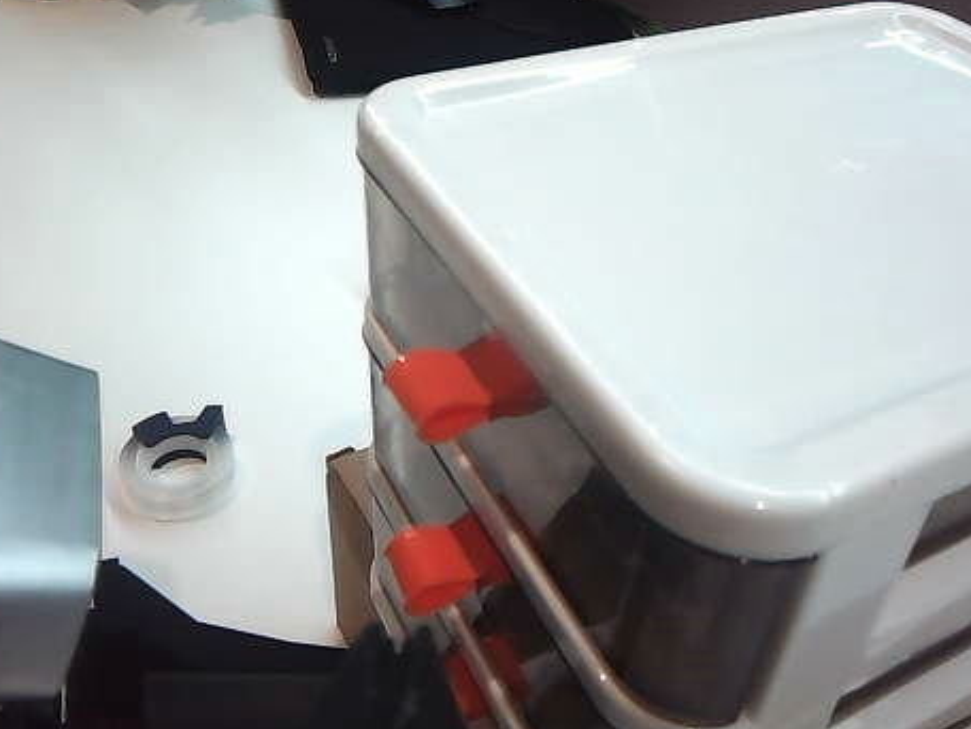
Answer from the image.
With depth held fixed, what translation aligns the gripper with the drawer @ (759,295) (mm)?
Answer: right 50mm and up 1mm
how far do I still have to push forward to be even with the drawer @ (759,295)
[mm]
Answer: 68mm
